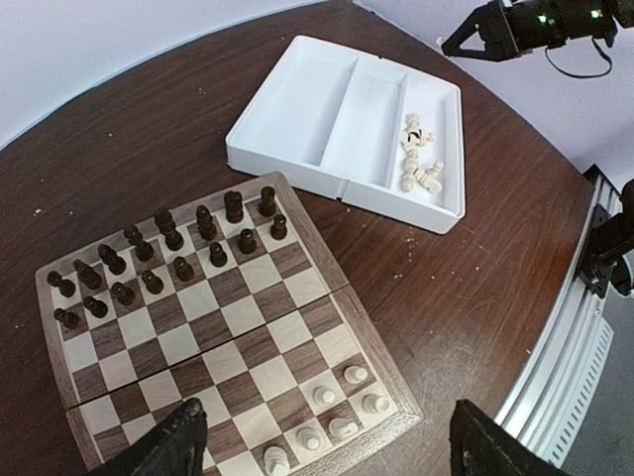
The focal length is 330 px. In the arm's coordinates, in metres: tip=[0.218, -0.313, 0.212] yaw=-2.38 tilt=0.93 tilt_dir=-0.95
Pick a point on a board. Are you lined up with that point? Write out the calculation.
Board: pixel (267, 327)
Where the gripper would land if lowered vertically: (289, 414)
Offset right in the picture ≈ -0.021 m
Offset up in the picture ≈ 0.072 m
Picture right, in the arm's axes = (cos(yaw), sin(yaw)) = (cos(-2.38), sin(-2.38)) = (-0.724, -0.690)
Picture up, in the arm's axes = (-sin(yaw), cos(yaw)) = (0.690, -0.724)
Move = offset right * picture right + offset up * picture up = -0.021 * (-0.724, -0.690) + 0.072 * (0.690, -0.724) = (0.065, -0.038) m
Target = tip + move = (0.218, -0.313) + (0.065, -0.038) = (0.283, -0.351) m
Distance to move = sqrt(0.065^2 + (-0.038)^2) = 0.075 m
Lined up (within 0.02 m)? 0.075 >= 0.02, so no
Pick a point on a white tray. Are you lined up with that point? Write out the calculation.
White tray: pixel (322, 123)
Where the gripper would land if lowered vertically: (289, 414)
Offset right in the picture ≈ 0.024 m
Offset up in the picture ≈ 0.346 m
Picture right, in the arm's axes = (cos(yaw), sin(yaw)) = (cos(-2.38), sin(-2.38)) = (-0.724, -0.690)
Picture up, in the arm's axes = (-sin(yaw), cos(yaw)) = (0.690, -0.724)
Move = offset right * picture right + offset up * picture up = 0.024 * (-0.724, -0.690) + 0.346 * (0.690, -0.724) = (0.221, -0.267) m
Target = tip + move = (0.218, -0.313) + (0.221, -0.267) = (0.439, -0.580) m
Distance to move = sqrt(0.221^2 + (-0.267)^2) = 0.347 m
Lined up (within 0.02 m)? 0.347 >= 0.02, so no
